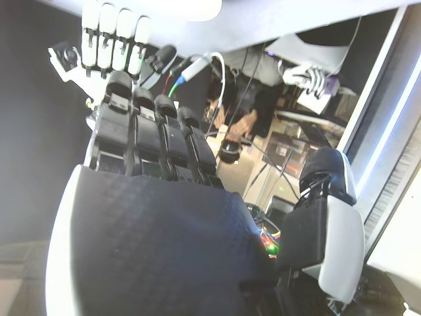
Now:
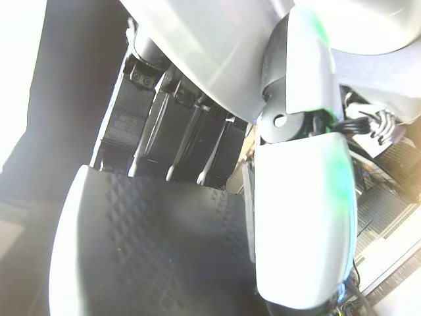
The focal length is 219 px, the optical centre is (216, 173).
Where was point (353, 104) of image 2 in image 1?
[287, 70]
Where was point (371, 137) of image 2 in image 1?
[307, 93]
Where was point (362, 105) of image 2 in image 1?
[294, 68]
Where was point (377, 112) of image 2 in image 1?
[307, 71]
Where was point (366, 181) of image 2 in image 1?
[330, 140]
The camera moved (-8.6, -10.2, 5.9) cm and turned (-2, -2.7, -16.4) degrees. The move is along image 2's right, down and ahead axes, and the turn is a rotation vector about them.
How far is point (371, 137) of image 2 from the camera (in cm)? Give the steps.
In image 1: (307, 93)
Lens distortion: small
Corrected for the turn = (307, 93) rotated by (2, 2.7, 16.4) degrees = (341, 114)
Shift in x = 341 - 371 = -30 px
Pixels from centre = 341 - 216 = 125 px
Depth = (focal length * move right - pixels from centre * move ahead) / shift = (219 * (-8.6) - 125 * 5.9) / (-30) = (-1883.4 - 737.5) / (-30) = -2620.9 / (-30) = 87.4 cm
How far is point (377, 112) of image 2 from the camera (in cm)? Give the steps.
In image 1: (307, 71)
Lens distortion: too large to triangulate
Depth by eye: about 84.6 cm
